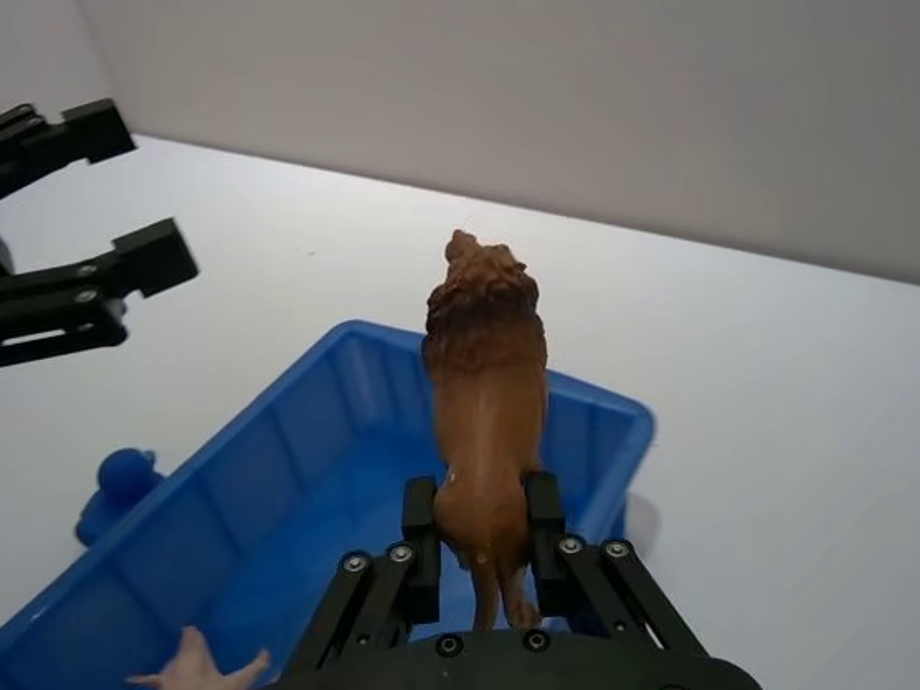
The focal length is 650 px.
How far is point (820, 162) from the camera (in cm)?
44.1
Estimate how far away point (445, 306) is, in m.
0.171
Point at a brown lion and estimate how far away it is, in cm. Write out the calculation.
Location: (483, 370)
Endpoints: (436, 430), (542, 430)
Apparent span = 542 - 436 = 106 px
Real span ≈ 2.7 cm
Depth = focal length · real span / apparent span = 650 · 2.7 / 106 = 16.6 cm
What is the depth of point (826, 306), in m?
0.437
